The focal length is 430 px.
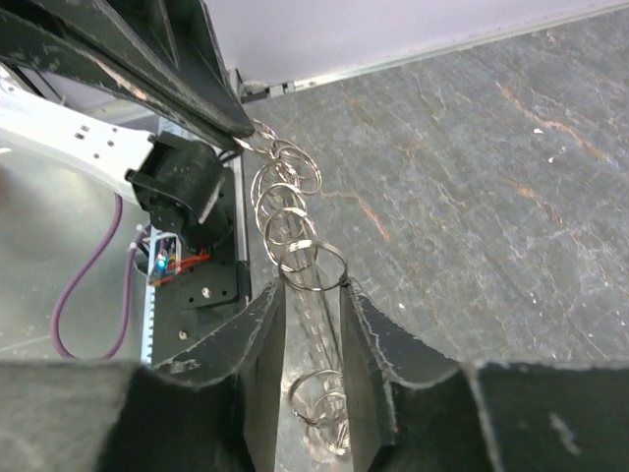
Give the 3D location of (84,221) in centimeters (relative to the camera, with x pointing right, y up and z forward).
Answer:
(-32.0, 2.0, 58.9)

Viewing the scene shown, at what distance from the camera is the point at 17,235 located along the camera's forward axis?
0.60 metres

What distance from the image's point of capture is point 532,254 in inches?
17.55

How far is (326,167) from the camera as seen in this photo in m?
0.56

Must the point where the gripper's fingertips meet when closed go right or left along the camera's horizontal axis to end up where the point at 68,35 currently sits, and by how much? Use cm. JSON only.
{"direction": "left", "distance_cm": 9.3}

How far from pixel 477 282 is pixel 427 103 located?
0.886 ft

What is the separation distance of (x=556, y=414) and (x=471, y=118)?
580 millimetres

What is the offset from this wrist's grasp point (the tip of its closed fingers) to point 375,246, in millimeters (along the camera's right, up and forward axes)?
(71, 5, 337)

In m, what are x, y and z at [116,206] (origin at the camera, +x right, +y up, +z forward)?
(-0.272, 0.041, 0.583)

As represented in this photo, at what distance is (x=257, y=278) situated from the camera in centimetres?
49.5

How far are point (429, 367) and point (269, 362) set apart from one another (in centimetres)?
4.2

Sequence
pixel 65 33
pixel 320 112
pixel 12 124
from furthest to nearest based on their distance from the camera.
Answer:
1. pixel 320 112
2. pixel 12 124
3. pixel 65 33

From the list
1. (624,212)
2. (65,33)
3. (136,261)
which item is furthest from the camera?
(136,261)

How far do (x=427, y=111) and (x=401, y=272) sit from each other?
243 millimetres

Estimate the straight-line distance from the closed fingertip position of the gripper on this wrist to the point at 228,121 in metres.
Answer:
0.07

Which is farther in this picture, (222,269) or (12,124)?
(222,269)

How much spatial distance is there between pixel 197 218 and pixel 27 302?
292mm

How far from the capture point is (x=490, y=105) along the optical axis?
55.8 centimetres

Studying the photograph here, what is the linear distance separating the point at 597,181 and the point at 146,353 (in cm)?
53.9

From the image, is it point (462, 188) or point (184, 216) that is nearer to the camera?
point (184, 216)

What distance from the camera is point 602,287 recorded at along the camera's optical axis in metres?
0.41

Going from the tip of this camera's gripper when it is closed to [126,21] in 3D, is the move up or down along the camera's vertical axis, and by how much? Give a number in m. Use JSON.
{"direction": "up", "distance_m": 0.102}

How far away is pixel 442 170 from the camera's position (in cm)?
52.1

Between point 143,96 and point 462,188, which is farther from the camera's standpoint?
point 462,188

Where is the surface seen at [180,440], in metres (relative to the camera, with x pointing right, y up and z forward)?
(-0.015, -0.023, 0.048)

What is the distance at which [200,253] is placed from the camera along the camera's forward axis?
1.662 feet

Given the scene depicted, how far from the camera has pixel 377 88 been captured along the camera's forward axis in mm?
614
